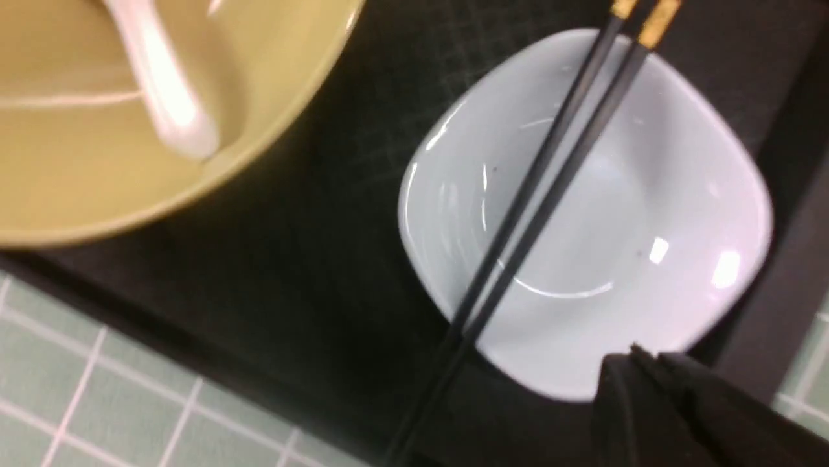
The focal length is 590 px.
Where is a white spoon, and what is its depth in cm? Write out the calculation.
Location: (182, 122)
Edges: (139, 86), (180, 66)
Size in the image = √((180 − 139)² + (86 − 66)²) = 46 px
Real size ≈ 1.5 cm
Depth = focal length × real size ÷ size in the image = 590 × 1.5 ÷ 46 = 19.2 cm
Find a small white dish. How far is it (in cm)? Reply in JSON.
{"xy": [643, 263], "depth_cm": 24.4}
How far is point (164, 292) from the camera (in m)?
0.257
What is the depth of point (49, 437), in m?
0.264
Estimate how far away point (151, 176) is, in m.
0.191
